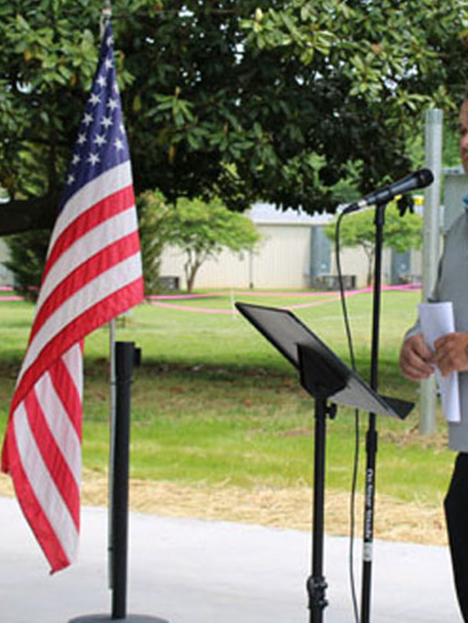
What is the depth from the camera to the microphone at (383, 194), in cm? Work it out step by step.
Opposite edges: (345, 215), (432, 172)
Physical size parallel to the image plane ≈ 29.8 cm
Size in pixels = √((432 − 345)² + (215 − 172)²) = 97 px
Focal length ≈ 1570 px
Distance from the camera = focal length × physical size ÷ size in pixels = 1570 × 29.8 ÷ 97 = 482.3 cm
